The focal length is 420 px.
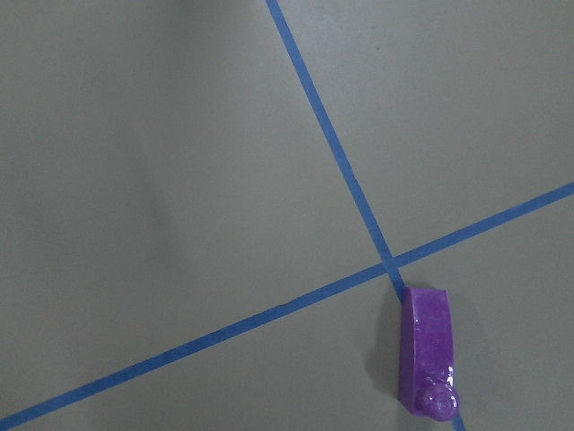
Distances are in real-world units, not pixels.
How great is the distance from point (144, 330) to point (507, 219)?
0.329m

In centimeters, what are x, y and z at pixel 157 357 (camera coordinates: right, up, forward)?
(-10.9, -11.7, 34.8)

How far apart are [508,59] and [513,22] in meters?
0.038

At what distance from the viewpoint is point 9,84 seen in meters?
0.376

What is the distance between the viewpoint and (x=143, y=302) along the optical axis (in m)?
0.354

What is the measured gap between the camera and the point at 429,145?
37.7 centimetres

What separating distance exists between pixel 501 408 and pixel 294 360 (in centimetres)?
17.8

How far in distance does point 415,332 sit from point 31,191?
344 mm

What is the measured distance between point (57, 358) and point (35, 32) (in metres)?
0.293

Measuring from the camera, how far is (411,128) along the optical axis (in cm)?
37.8

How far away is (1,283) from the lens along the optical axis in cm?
35.4

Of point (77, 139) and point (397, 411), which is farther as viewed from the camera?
point (77, 139)

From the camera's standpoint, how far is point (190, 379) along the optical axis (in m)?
0.347

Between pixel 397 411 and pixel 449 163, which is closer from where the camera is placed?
pixel 397 411

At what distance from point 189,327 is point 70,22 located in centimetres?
29.9

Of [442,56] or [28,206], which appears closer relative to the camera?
[28,206]

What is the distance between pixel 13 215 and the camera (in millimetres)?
361

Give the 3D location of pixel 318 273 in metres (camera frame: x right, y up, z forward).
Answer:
(0.027, -0.048, 0.360)

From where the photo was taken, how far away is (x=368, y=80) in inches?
15.09

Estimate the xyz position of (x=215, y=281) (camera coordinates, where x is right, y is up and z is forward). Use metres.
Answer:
(-0.061, -0.054, 0.357)

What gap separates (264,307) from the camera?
35.5 centimetres
